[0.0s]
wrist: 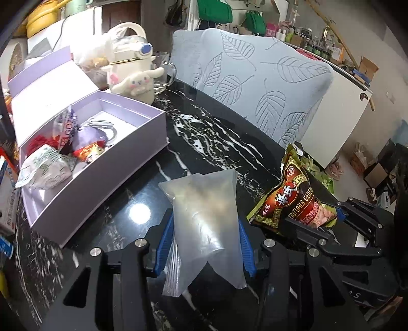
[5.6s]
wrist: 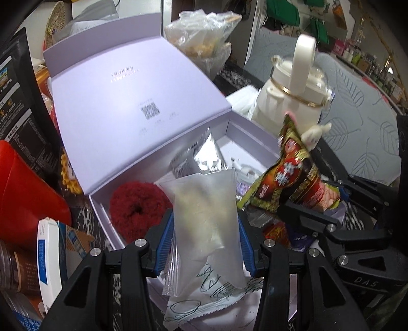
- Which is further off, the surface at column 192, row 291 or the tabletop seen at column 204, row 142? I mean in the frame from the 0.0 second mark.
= tabletop seen at column 204, row 142
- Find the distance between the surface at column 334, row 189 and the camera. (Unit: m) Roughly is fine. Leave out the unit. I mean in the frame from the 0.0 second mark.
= 1.13
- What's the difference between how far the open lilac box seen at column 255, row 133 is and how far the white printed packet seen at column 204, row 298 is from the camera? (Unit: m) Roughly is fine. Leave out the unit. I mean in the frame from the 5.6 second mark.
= 0.13
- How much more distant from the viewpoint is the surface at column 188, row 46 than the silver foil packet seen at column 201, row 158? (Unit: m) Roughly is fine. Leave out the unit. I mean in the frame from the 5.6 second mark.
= 0.07
